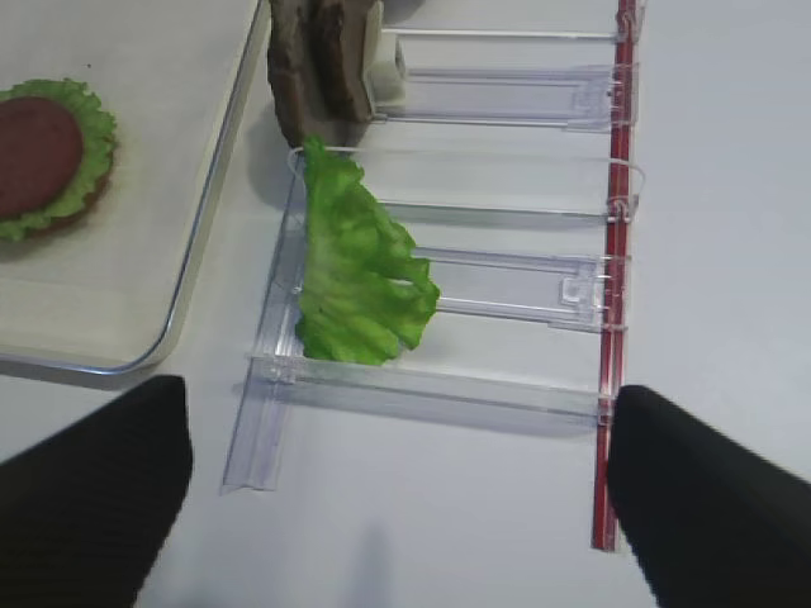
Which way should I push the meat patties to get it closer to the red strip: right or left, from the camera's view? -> right
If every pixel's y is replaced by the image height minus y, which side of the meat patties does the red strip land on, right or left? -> right
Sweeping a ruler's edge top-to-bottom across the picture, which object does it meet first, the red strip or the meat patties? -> the meat patties
